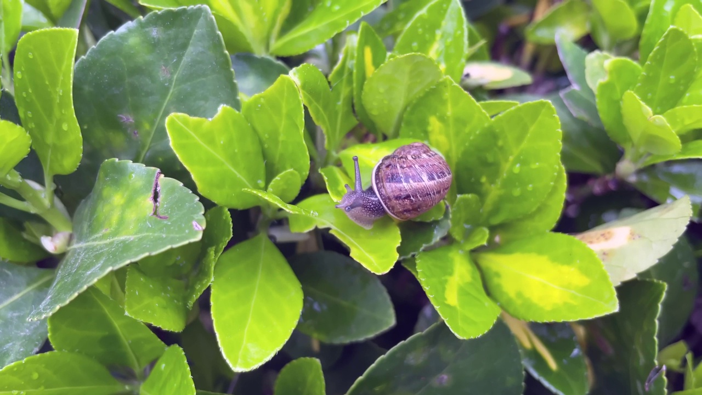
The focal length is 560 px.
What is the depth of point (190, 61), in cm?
18.0
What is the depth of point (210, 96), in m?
0.180
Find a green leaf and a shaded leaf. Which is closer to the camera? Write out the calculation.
Green leaf: pixel (148, 90), depth ≈ 18.1 cm
Shaded leaf: pixel (123, 227), depth ≈ 15.7 cm
Comparison: 15.7 < 18.1
Closer to the camera: shaded leaf
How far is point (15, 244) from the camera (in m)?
0.186
